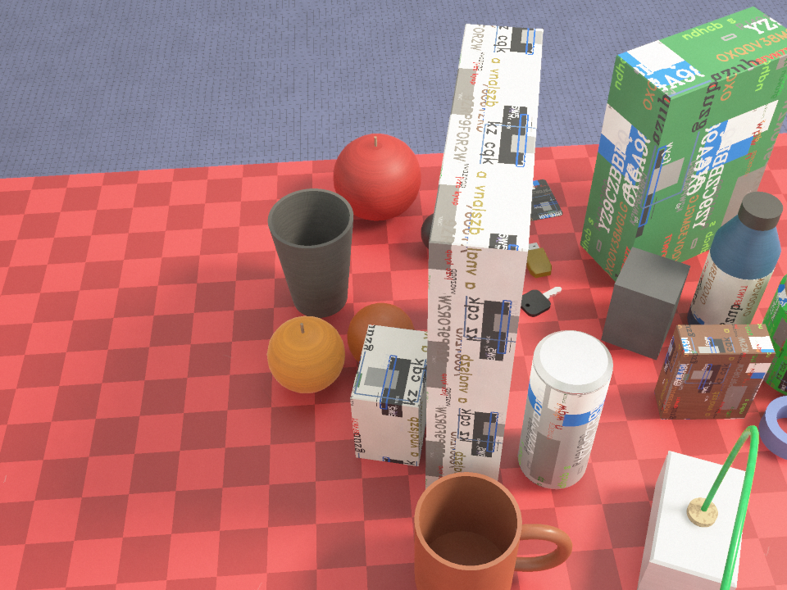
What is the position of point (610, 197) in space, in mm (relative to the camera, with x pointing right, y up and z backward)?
(187, 84, -787)

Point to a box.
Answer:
(713,371)

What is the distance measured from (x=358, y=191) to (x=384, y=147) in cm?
4.8

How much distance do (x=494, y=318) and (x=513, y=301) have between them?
1.8 centimetres

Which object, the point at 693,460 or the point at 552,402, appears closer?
the point at 552,402

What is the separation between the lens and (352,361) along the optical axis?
0.78m

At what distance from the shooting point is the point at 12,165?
2.17 m

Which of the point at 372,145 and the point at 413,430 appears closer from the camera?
the point at 413,430

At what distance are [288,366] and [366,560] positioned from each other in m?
0.16

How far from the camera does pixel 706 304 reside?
0.76 m

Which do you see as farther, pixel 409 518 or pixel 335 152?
pixel 335 152

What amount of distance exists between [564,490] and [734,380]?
0.503 ft

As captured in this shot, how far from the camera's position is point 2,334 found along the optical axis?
806mm

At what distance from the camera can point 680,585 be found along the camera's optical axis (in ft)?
2.01

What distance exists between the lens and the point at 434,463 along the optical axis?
0.63 m

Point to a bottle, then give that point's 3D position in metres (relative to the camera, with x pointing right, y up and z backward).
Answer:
(739, 264), at (0.269, 0.024, -0.712)

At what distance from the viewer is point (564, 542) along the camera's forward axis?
1.965 ft

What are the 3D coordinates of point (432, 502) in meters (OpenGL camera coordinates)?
(0.026, -0.141, -0.619)

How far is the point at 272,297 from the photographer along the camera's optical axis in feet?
2.72
